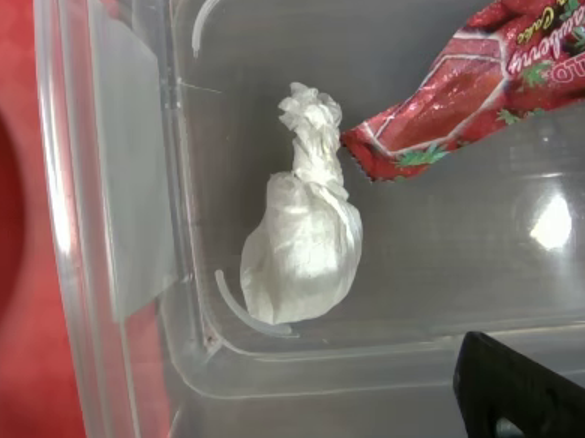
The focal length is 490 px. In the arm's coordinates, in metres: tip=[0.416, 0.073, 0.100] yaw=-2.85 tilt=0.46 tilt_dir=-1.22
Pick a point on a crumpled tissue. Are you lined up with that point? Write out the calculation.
Crumpled tissue: at (302, 245)
Where the gripper would land: (230, 267)
Offset right in the picture ~ 0.024 m
Offset up in the picture ~ 0.014 m
Picture right, in the arm's axes = (cos(yaw), sin(yaw)) = (cos(-2.85), sin(-2.85)) = (-0.958, -0.287)
Picture up, in the arm's axes = (-sin(yaw), cos(yaw)) = (0.287, -0.958)
Move = offset right * picture right + offset up * picture up = 0.024 * (-0.958, -0.287) + 0.014 * (0.287, -0.958) = (-0.019, -0.020) m
New position = tip + move = (0.416, 0.073) + (-0.019, -0.020) = (0.397, 0.053) m
Distance to move = sqrt((-0.019)**2 + (-0.020)**2) = 0.028 m
Lined up (within 0.02 m)? 0.028 >= 0.02, so no
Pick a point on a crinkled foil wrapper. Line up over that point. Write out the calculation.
Crinkled foil wrapper: at (512, 50)
Where the gripper would land: (230, 267)
Offset right in the picture ~ 0.106 m
Offset up in the picture ~ 0.085 m
Picture right, in the arm's axes = (cos(yaw), sin(yaw)) = (cos(-2.85), sin(-2.85)) = (-0.958, -0.287)
Picture up, in the arm's axes = (-sin(yaw), cos(yaw)) = (0.287, -0.958)
Move = offset right * picture right + offset up * picture up = 0.106 * (-0.958, -0.287) + 0.085 * (0.287, -0.958) = (-0.077, -0.112) m
New position = tip + move = (0.416, 0.073) + (-0.077, -0.112) = (0.339, -0.039) m
Distance to move = sqrt((-0.077)**2 + (-0.112)**2) = 0.136 m
Already lined up (within 0.02 m)? 0.136 >= 0.02, so no
